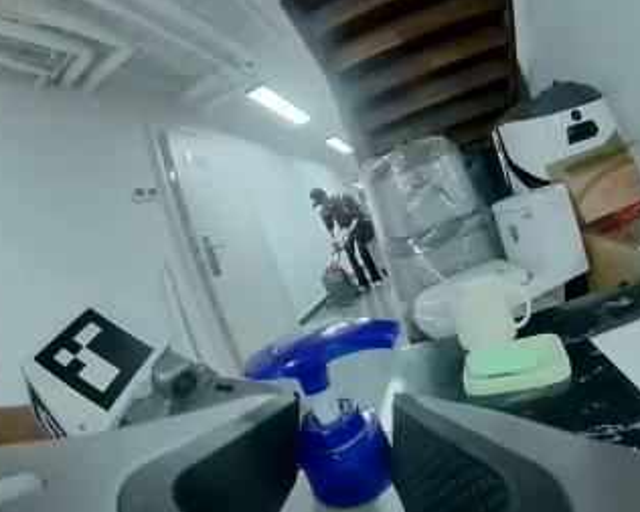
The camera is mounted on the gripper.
How far does the spot at pixel <134, 336> lie from the point of view of this shot in metres? Digits only. 0.18
depth of the spot at pixel <572, 393>
Measure in metres. Digits only. 0.24
Say the depth of the spot at pixel <418, 162>. Measure in metres. Digits only. 1.34
Order the spot at pixel <217, 256> and the spot at pixel <256, 175> by distance to the camera: which is closest? spot at pixel <217, 256>
Is the gap between the camera and the spot at pixel <610, 219> smaller than 0.3 m? Return a boolean. False
How far is the spot at pixel <256, 225> from where the picture was taken in metres? Digits only. 2.94
